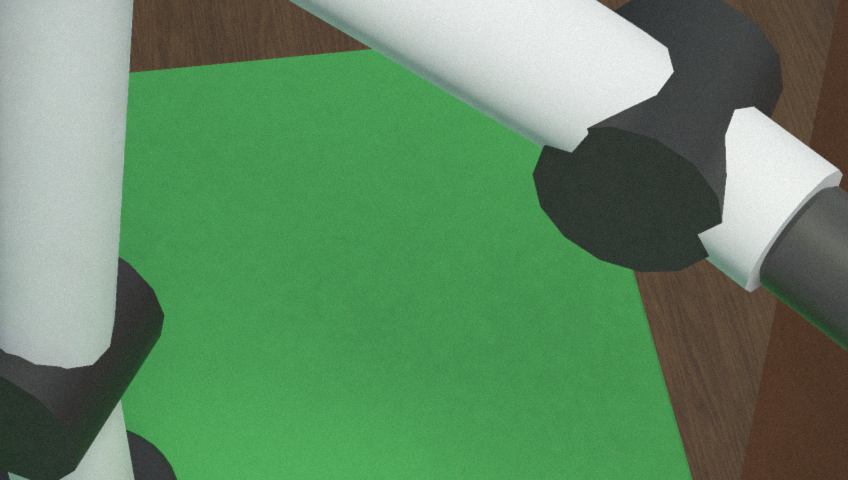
[request] Tell me whether the point at (342, 284) is closer to the camera than the point at (58, 137).
[reply] no
[request] In this picture, how far from the camera is the point at (37, 302)? (in cm)
[reply] 89.9
[request] What's the z-distance of the point at (255, 454) from the camera? (in cm)
[reply] 113.8
[request] What's the depth of the point at (91, 264) in this frame? (in cm)
[reply] 89.1
[request] Is the gap between the camera and the point at (373, 201) smaller than 90 centimeters?
[reply] no
[request] Looking at this photo, what's the depth of the point at (31, 169)? (in cm)
[reply] 82.9
[request] Distance of the point at (31, 169) relative to the point at (91, 264)? (in cm)
[reply] 7.5
